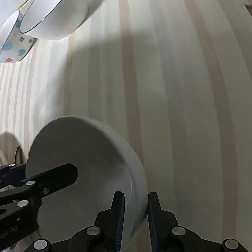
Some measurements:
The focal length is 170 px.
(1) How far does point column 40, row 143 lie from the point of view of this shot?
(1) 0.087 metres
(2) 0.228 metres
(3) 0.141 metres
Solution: 3
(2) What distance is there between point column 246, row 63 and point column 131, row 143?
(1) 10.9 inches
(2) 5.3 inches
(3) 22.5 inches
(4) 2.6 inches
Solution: 2
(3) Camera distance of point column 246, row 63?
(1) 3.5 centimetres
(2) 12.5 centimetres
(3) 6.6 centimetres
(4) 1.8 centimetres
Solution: 2
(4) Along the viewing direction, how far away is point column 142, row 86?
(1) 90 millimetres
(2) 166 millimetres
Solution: 2
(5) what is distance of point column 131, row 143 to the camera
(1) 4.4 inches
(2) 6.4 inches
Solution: 2
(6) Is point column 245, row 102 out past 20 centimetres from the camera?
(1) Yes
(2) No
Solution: 2
